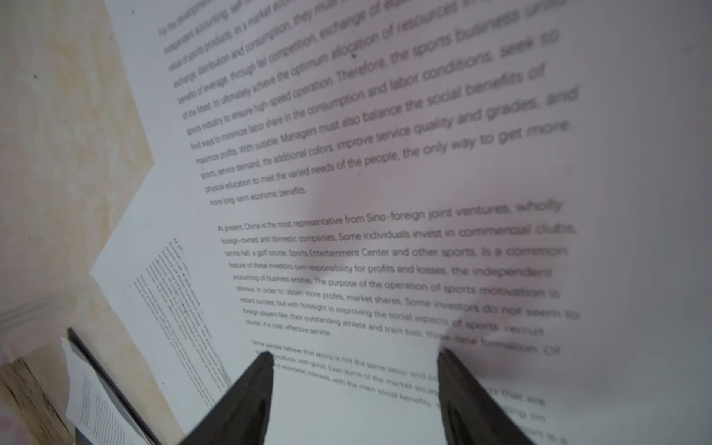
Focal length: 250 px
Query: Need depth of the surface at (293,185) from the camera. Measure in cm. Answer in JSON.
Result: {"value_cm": 10}
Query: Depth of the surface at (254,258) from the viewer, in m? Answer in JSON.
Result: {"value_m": 0.12}
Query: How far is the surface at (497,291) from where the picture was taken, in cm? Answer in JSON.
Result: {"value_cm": 8}
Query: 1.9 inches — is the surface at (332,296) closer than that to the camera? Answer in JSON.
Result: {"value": false}
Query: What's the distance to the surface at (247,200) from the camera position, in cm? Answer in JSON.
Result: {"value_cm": 12}
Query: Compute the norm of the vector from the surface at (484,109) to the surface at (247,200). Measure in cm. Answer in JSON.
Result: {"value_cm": 10}
